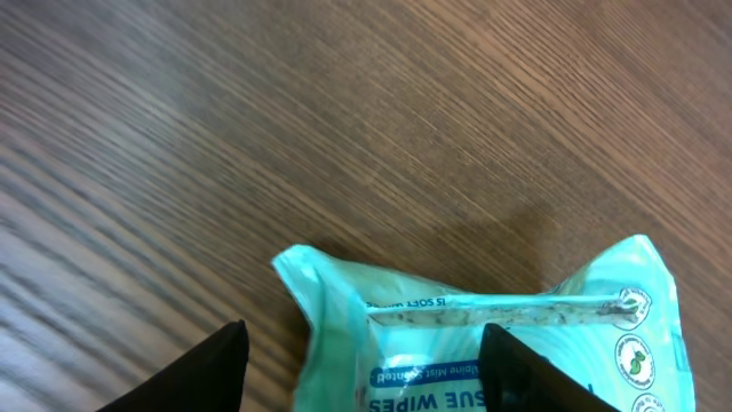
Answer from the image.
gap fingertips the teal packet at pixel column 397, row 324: 1.2 cm
